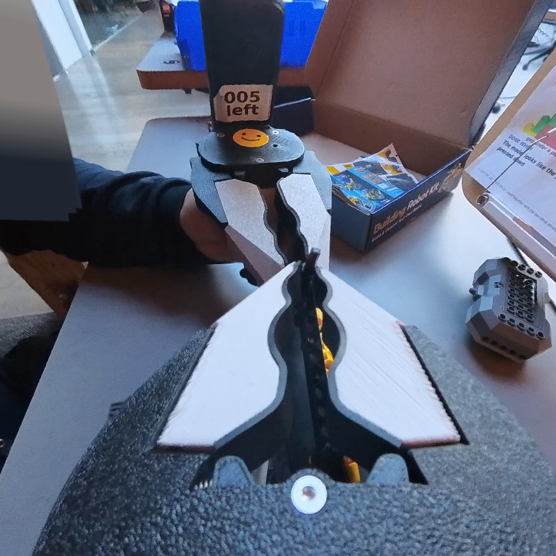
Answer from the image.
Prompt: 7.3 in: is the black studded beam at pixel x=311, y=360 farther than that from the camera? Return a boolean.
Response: False

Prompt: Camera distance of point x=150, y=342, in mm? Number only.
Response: 297

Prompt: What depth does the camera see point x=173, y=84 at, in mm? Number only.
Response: 684

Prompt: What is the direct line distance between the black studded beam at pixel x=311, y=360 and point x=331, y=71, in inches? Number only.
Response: 24.3

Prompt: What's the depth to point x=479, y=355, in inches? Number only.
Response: 10.1

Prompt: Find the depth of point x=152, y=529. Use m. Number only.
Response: 0.047

